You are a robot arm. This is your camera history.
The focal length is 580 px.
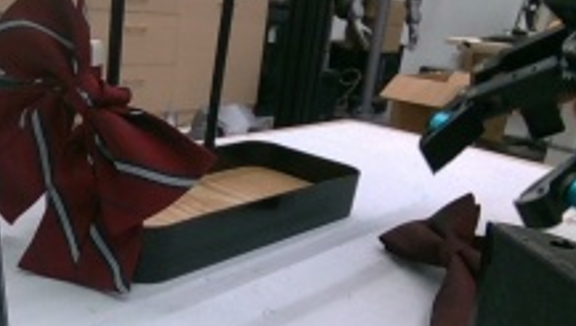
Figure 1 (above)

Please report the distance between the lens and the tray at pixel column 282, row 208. ~33.9 centimeters
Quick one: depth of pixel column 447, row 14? ~441.2 centimeters
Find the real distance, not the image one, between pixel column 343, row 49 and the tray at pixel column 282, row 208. ~354.2 centimeters
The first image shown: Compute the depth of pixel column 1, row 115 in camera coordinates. ~27.8 centimeters
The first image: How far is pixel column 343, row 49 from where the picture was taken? ~379.1 centimeters
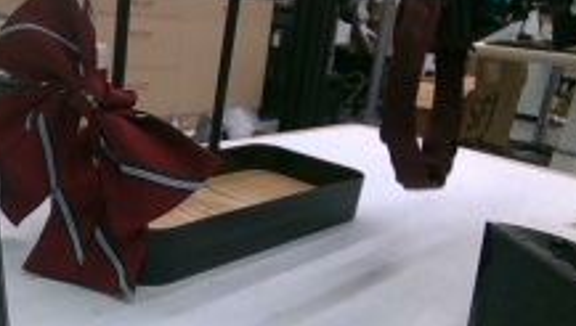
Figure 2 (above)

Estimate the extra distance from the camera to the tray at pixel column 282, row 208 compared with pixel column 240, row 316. ~7.7 centimeters
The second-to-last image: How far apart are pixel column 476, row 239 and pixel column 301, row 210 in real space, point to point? ~9.7 centimeters
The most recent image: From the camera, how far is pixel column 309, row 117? ~167.4 centimeters
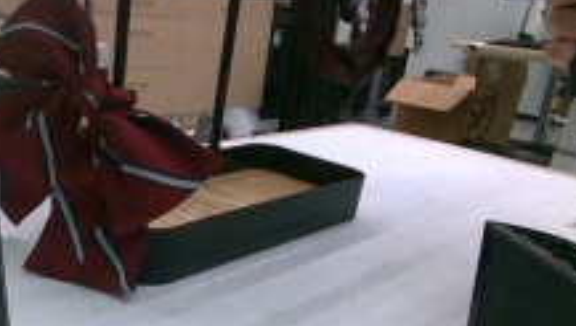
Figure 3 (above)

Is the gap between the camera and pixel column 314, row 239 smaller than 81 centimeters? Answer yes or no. Yes
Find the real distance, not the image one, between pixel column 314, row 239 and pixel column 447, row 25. ~428.5 centimeters
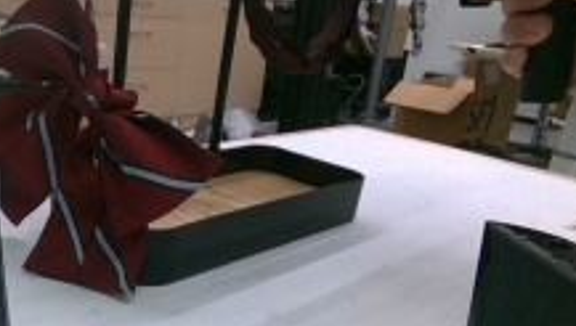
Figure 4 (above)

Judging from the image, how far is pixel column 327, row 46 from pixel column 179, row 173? ~13.8 centimeters
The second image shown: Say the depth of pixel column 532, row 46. ~215.5 centimeters
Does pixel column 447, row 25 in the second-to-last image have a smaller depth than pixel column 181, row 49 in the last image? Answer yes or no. No
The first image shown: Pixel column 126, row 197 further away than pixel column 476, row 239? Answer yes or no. No
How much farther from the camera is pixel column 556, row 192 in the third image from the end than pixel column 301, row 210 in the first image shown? 19.8 centimeters
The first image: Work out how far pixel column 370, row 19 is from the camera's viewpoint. ~380.4 centimeters
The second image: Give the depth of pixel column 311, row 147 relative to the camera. ~60.4 centimeters
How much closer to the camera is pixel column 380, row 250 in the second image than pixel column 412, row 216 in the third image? 7.2 centimeters
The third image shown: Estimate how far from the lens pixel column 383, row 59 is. ~34.2 centimeters
